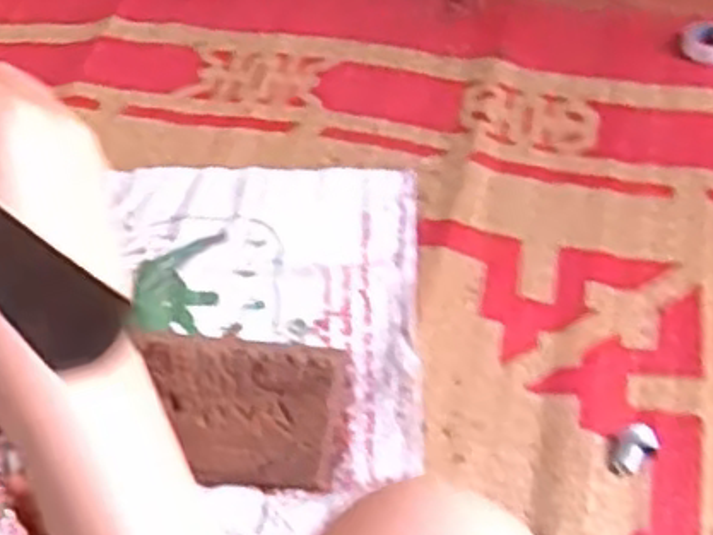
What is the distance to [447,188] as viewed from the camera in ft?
3.245

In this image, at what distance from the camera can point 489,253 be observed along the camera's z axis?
93.8 centimetres

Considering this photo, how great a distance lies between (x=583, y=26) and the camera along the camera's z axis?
1.146 m

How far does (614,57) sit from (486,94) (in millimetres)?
147

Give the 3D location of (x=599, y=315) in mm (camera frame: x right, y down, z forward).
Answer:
(206, 41, 891)

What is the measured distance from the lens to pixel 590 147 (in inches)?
40.38

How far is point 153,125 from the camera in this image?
1071mm

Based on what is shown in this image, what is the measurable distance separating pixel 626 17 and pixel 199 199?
0.523m

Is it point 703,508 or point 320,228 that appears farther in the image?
point 320,228

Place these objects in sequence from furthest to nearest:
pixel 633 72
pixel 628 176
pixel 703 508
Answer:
pixel 633 72 > pixel 628 176 > pixel 703 508

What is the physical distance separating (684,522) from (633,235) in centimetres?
28.5

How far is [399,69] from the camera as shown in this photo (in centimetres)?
113.1

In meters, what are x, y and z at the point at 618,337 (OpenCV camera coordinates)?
(0.218, 0.059, 0.873)

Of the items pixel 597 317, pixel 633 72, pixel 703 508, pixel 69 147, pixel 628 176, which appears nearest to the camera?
pixel 69 147

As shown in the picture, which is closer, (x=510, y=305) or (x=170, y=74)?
(x=510, y=305)

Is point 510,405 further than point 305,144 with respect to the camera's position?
No

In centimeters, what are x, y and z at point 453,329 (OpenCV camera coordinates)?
(8.2, 5.2, 87.8)

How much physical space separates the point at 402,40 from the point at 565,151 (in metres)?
0.245

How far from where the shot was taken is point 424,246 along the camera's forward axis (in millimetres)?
943

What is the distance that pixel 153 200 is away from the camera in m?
0.982

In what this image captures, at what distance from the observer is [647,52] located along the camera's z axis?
1.117 meters

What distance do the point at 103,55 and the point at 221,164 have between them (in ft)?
0.843

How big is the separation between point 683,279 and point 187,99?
0.533 m
